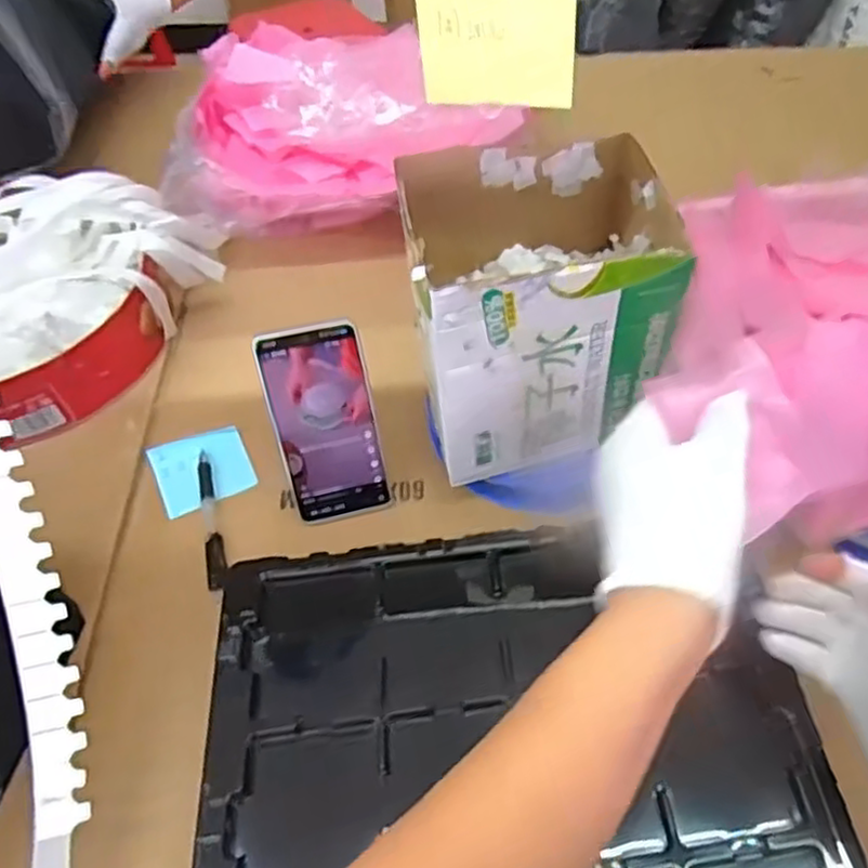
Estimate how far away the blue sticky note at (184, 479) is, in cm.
65.3
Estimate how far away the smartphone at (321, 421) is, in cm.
59.3
